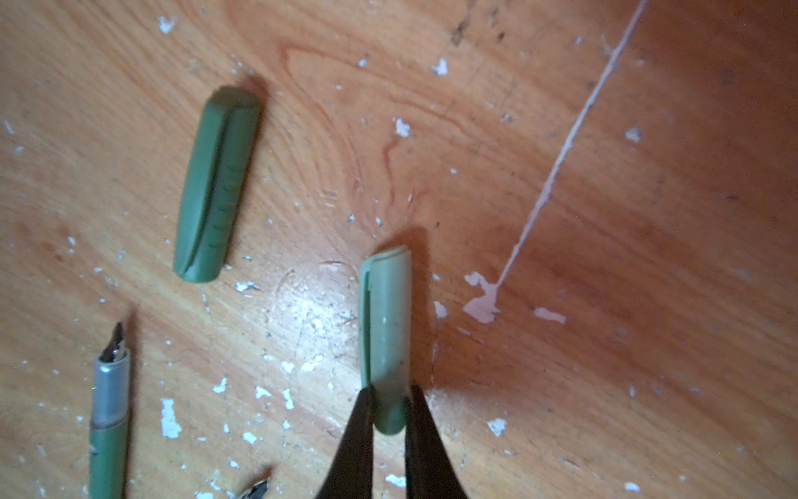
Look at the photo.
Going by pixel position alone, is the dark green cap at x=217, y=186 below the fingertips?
No.
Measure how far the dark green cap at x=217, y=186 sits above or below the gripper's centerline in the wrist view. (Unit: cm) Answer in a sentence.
According to the wrist camera, the dark green cap at x=217, y=186 sits relative to the claw's center line at 6.4 cm up.
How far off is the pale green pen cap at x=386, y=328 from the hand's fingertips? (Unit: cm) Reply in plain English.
Distance from the fingertips to the pale green pen cap at x=386, y=328: 2.8 cm.
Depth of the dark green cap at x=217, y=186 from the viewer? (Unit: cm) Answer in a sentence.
The dark green cap at x=217, y=186 appears at a camera distance of 8.2 cm.
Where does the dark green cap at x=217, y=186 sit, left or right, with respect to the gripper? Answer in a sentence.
In the photo, the dark green cap at x=217, y=186 is found to the left of the gripper.
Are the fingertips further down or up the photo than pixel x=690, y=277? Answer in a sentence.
The fingertips are further down in the photo.
